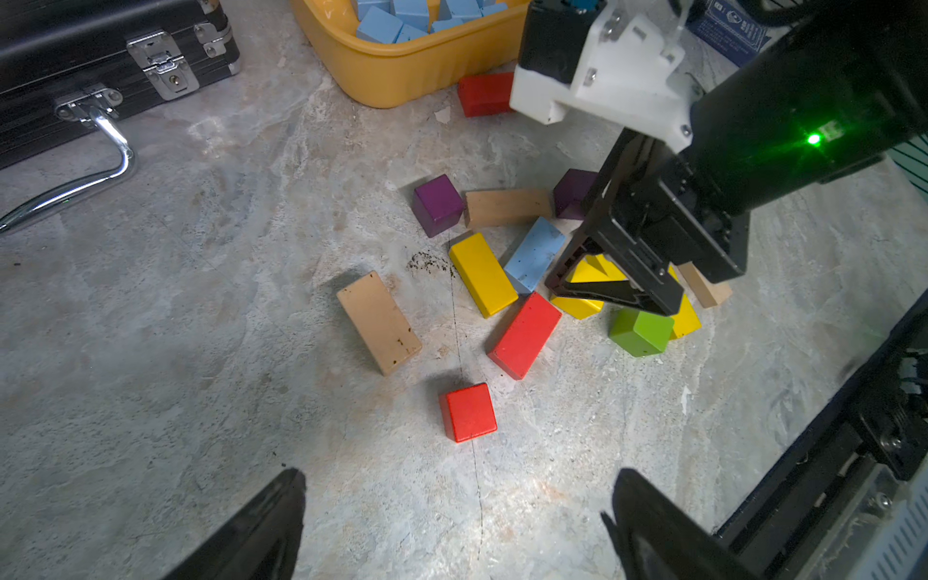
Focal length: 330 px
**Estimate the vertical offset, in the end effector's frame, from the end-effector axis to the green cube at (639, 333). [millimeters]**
The up/down move of the end effector in its own frame that lines it up with the green cube at (639, 333) is 49 millimeters down.

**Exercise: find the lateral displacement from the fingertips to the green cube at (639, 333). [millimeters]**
Maybe 139 millimeters to the right.

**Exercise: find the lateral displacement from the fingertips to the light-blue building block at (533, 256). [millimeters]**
Maybe 61 millimeters to the right.

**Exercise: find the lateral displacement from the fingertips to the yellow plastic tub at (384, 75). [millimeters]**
Maybe 57 millimeters to the left.

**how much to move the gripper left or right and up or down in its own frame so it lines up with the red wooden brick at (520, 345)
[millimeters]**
The gripper should go 46 millimeters to the right and 52 millimeters down.

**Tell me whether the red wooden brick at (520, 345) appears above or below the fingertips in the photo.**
The red wooden brick at (520, 345) appears above the fingertips in the photo.

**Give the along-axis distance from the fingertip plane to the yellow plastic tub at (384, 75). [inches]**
Estimated 9 inches.

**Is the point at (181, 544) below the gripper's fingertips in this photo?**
Yes.

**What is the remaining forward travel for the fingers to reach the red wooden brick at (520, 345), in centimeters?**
14 centimeters.

